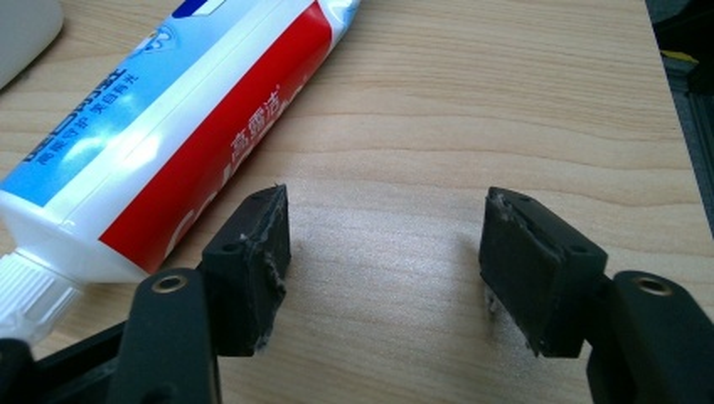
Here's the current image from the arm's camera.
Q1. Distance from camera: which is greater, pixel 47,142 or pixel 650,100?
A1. Pixel 650,100.

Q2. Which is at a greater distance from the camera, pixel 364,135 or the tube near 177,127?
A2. Pixel 364,135.

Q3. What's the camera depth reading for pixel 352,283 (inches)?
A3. 4.2 in.

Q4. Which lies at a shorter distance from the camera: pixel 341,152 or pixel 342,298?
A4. Pixel 342,298.

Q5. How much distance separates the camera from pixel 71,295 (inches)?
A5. 3.3 in.

